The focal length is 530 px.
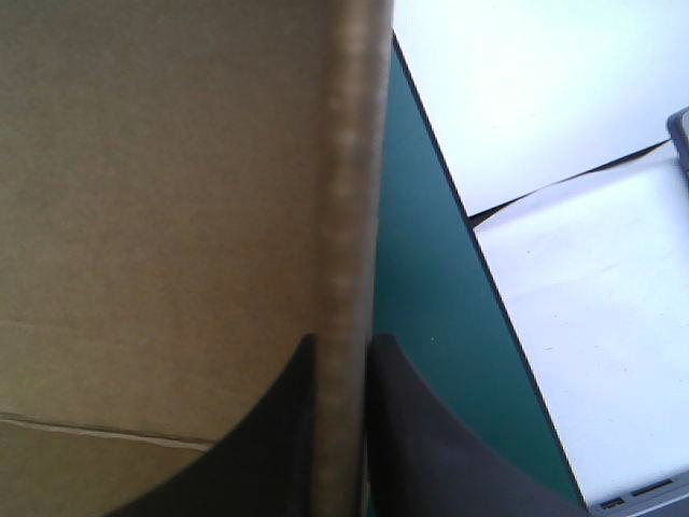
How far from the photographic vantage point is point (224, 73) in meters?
0.17

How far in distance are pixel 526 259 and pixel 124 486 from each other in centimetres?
22.3

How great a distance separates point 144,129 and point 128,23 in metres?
0.03

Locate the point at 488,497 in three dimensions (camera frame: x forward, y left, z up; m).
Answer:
(0.063, -0.017, -0.031)

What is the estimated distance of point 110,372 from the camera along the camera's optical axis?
18.9cm

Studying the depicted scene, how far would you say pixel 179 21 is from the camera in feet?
0.55

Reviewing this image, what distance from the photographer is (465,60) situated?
29.0 centimetres

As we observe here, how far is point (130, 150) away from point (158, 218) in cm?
2.4

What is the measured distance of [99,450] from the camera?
0.631ft

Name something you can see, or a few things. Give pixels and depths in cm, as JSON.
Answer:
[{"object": "box", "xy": [162, 214], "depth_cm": 17.7}]

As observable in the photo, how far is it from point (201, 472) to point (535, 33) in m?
0.28

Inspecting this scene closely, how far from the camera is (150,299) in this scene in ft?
0.60

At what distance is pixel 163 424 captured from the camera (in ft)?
0.62

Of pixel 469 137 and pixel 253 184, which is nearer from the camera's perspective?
pixel 253 184

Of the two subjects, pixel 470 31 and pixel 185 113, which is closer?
pixel 185 113

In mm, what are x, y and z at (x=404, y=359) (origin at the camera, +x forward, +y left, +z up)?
(105, -12, -25)

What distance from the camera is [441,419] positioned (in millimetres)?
84

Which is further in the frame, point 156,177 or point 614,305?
point 614,305
